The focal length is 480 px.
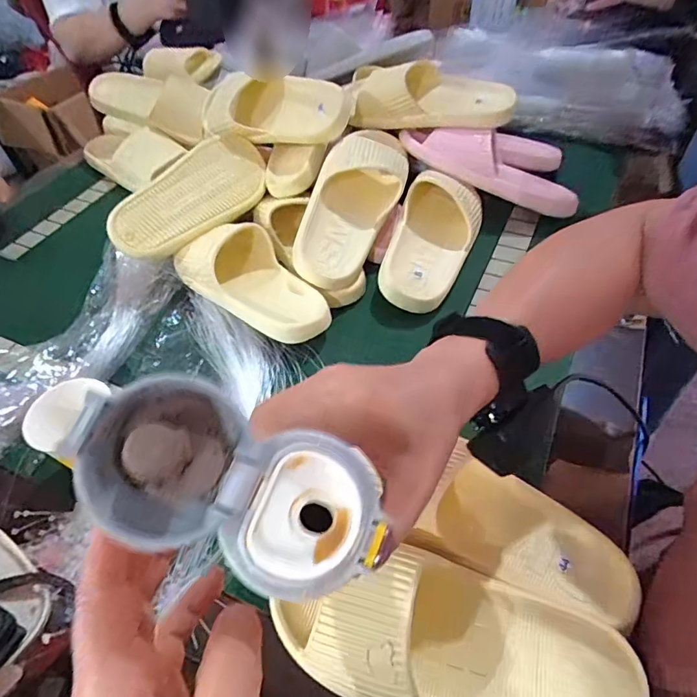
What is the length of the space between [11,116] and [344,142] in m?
1.990

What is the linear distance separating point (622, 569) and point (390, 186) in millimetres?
494

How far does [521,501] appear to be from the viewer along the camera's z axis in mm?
397

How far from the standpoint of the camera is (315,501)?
7.33 inches

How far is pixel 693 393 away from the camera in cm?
116.1

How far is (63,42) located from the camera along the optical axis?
1095 millimetres

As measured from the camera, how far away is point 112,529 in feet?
0.507

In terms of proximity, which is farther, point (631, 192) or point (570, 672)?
point (631, 192)

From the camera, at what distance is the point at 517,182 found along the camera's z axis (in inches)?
25.38

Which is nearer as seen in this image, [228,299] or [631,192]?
[228,299]

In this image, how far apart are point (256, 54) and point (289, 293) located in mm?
768

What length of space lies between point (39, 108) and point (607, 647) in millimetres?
2402

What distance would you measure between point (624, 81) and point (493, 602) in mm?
733

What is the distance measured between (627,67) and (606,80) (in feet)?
0.128

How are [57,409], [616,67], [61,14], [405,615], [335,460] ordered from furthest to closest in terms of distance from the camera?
[61,14], [616,67], [57,409], [405,615], [335,460]

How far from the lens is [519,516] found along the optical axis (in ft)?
1.291

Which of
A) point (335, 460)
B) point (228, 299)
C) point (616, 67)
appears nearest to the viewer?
point (335, 460)

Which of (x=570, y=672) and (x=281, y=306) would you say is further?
(x=281, y=306)

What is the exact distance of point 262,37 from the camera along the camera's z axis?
0.996 m

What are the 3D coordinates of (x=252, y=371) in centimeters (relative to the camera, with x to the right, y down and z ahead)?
(-10.2, 2.5, 50.7)

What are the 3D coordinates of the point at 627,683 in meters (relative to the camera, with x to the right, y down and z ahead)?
(0.172, 0.207, 0.293)

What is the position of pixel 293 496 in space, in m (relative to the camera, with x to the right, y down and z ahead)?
(-0.022, 0.058, 0.186)

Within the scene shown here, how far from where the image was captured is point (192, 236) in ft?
1.952
